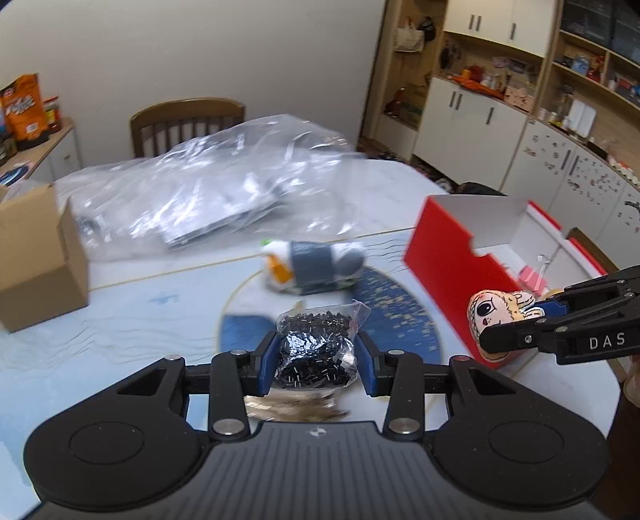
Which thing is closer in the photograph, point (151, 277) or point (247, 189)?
point (151, 277)

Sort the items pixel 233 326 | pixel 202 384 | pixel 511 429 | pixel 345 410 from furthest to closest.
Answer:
pixel 233 326, pixel 345 410, pixel 202 384, pixel 511 429

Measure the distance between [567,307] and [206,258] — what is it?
1.293 ft

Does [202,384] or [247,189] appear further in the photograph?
[247,189]

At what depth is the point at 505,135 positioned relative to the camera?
168.7cm

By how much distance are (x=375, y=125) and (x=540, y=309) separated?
3.268m

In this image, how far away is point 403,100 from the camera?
254.8cm

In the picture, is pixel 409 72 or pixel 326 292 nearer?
pixel 326 292

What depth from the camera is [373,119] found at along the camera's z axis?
9.735ft

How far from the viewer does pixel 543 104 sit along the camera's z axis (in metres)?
1.393

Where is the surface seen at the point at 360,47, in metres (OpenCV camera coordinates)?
(0.194, -0.981, 1.065)

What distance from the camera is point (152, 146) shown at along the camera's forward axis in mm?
979

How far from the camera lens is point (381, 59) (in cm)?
253.7

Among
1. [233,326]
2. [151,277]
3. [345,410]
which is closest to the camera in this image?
[345,410]

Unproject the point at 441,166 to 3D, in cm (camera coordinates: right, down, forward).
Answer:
(107.6, -87.2, 235.0)

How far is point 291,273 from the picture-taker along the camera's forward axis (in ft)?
1.047

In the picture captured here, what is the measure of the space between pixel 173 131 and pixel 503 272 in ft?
3.909

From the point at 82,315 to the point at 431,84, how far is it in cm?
281.7

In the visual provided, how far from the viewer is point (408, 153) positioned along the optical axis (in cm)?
269.5

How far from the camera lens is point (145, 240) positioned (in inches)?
13.64

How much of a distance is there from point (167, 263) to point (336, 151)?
0.858ft

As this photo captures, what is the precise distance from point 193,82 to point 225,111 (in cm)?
18.2

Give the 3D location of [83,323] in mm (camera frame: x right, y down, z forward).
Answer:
(-269, 65, 263)
